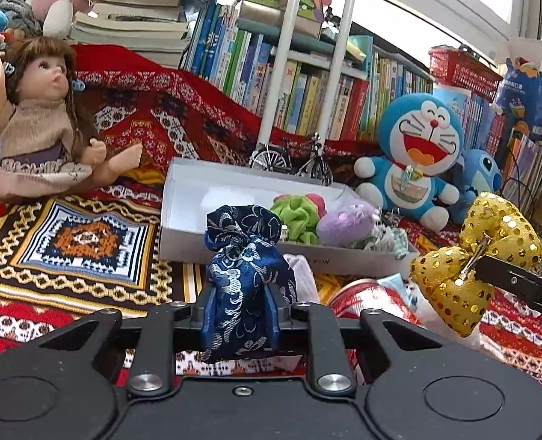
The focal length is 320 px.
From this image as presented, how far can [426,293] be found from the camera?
0.784ft

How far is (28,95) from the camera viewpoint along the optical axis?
27.3cm

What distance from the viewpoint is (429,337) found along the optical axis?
3.21 inches

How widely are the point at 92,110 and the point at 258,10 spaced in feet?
1.10

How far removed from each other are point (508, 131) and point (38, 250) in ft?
3.45

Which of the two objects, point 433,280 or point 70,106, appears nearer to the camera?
point 433,280

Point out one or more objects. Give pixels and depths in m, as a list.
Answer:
- doll [31, 123]: 0.273 m
- green scrunchie [298, 215]: 0.336 m
- white box [202, 187]: 0.448 m
- toy bicycle [292, 161]: 0.568 m
- dark blue brocade pouch [245, 268]: 0.148 m

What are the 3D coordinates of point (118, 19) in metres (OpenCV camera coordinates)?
(-0.236, -0.322, 0.393)

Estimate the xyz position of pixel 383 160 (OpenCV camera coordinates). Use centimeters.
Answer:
(21.0, -10.9, 56.4)

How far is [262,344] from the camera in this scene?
136 millimetres

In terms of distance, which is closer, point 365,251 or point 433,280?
point 433,280

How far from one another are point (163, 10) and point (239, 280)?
48.9cm

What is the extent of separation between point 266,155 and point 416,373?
498 mm

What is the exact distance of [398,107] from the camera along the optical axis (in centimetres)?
50.8

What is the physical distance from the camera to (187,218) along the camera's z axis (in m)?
0.36

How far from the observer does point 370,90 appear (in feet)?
2.07

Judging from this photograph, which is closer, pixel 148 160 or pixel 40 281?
pixel 40 281

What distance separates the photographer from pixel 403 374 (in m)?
0.06
